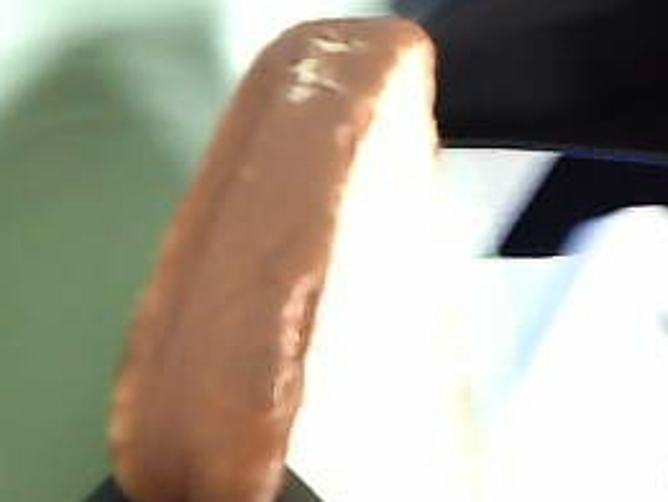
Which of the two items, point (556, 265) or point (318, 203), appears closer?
point (318, 203)

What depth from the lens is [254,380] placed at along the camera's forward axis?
0.341ft

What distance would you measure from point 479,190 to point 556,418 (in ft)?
0.308

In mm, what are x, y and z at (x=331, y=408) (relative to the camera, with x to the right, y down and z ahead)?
(0, 22, 160)

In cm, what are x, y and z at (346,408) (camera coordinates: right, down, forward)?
(0.2, 2.2, 16.6)

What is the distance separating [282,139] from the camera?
126mm

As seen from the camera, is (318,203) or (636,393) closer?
(318,203)

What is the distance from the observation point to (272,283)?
11.0 cm

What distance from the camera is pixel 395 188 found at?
16.1 cm

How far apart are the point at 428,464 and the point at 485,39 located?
0.261 feet

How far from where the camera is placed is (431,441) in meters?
0.214

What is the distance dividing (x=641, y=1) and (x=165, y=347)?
14.0cm

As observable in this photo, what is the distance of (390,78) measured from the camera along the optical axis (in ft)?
0.456

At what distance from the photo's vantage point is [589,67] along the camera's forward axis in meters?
0.220

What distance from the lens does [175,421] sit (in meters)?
0.105

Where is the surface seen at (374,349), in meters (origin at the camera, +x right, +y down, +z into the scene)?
(0.006, 0.015, 0.175)

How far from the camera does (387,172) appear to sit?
5.95 inches

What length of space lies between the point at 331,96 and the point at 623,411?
0.383 meters

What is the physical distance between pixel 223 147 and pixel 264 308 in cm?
2.5
